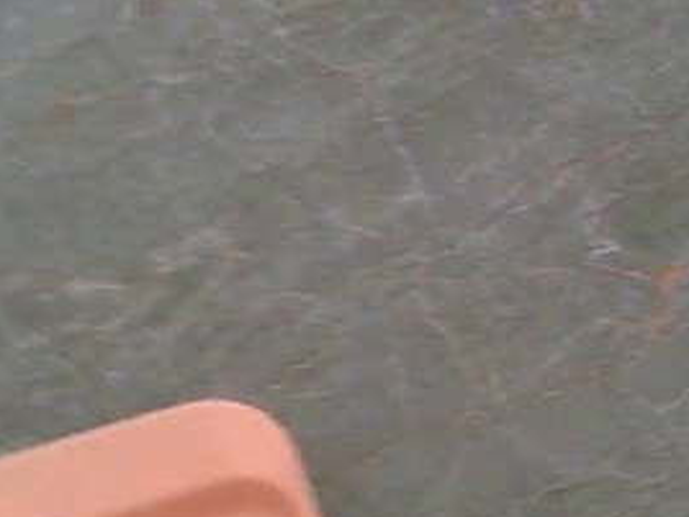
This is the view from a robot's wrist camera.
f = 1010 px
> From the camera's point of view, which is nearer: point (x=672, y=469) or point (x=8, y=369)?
Point (x=672, y=469) sits closer.
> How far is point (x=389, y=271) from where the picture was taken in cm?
The depth is 30.0cm.
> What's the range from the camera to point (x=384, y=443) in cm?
About 26.5cm.
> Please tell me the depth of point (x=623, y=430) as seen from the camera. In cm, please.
That's 25.6cm.
